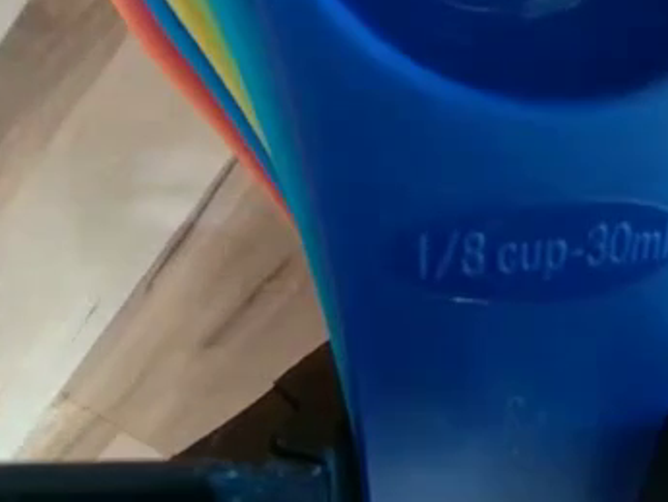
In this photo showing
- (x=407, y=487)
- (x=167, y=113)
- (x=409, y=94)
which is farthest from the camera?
(x=167, y=113)

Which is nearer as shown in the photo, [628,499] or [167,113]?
[628,499]

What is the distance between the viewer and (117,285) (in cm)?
13.1

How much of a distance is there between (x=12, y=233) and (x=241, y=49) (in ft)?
0.30

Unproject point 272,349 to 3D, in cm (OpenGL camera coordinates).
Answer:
(-1.2, -2.0, -13.4)

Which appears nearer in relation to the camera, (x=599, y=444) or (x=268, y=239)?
(x=599, y=444)

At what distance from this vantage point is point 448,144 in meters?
0.05

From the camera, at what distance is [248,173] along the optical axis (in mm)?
125

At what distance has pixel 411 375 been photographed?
64 mm

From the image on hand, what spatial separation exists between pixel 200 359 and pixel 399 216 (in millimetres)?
89

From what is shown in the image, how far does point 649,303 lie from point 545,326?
0.036 ft

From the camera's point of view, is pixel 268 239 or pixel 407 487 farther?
pixel 268 239

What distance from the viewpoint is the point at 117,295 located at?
0.433 ft

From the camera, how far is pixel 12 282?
0.13m

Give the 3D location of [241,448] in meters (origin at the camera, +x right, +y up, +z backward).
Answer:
(-0.009, -0.019, -0.063)

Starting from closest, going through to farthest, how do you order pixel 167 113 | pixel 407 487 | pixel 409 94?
pixel 409 94, pixel 407 487, pixel 167 113

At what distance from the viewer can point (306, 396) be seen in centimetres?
7.3

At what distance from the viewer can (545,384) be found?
0.211ft

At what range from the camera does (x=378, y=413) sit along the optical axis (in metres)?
0.07

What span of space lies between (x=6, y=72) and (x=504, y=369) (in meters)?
0.11

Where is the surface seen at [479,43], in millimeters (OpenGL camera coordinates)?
(13, 19, -55)

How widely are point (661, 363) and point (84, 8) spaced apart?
112 millimetres
